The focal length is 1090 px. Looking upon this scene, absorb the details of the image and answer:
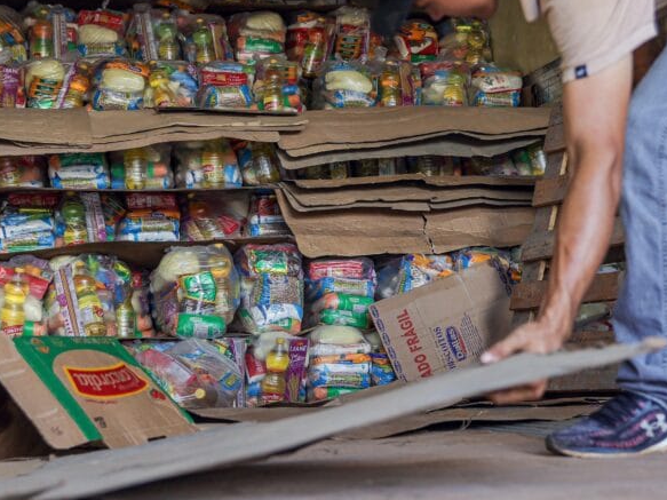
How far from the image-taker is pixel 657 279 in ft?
6.55

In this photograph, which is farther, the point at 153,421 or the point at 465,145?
the point at 465,145

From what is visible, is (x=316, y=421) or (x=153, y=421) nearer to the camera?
(x=316, y=421)

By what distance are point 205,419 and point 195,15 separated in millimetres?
2060

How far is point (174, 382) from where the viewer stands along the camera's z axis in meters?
3.94

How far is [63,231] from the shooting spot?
166 inches

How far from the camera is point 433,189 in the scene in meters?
4.30

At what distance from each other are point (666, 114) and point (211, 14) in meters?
3.11

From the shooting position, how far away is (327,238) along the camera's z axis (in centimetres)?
419

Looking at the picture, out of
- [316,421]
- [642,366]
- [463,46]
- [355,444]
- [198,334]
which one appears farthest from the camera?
[463,46]

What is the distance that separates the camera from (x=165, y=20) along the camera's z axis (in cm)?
460

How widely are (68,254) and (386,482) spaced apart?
2870 mm

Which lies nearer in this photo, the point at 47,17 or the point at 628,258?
the point at 628,258

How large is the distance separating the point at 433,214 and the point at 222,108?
0.94 m

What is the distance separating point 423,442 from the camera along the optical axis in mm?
2429

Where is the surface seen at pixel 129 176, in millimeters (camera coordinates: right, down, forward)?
(-782, -282, 4194)

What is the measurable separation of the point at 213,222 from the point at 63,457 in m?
2.25

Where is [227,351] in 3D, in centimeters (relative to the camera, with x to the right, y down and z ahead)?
(-41, 39, 418)

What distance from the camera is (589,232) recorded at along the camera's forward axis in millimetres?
1808

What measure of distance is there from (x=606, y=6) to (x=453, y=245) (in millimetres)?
2576

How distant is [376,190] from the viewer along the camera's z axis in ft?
13.8

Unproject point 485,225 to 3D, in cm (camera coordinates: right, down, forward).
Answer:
(61, -10, 433)

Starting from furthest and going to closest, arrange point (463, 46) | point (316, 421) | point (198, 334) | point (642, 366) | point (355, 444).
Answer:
1. point (463, 46)
2. point (198, 334)
3. point (355, 444)
4. point (642, 366)
5. point (316, 421)
